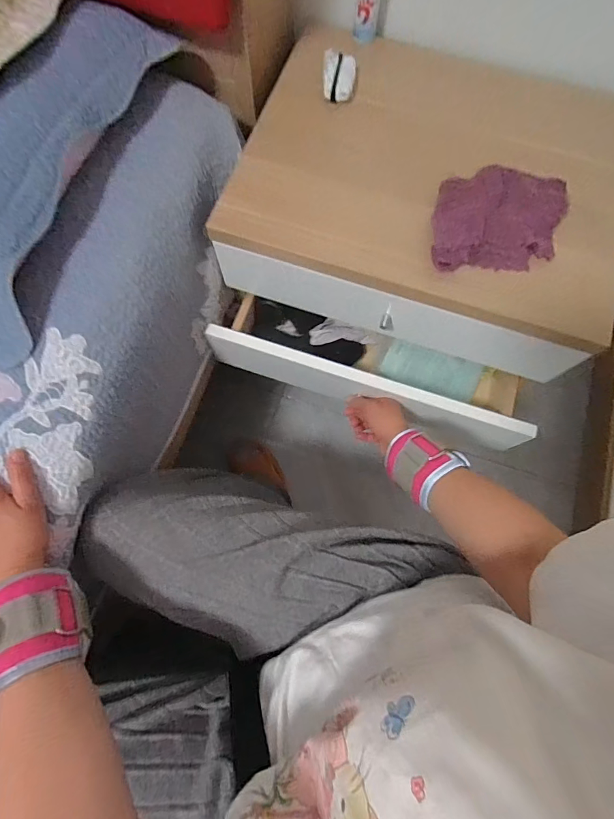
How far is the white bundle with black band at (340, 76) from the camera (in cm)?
55.1
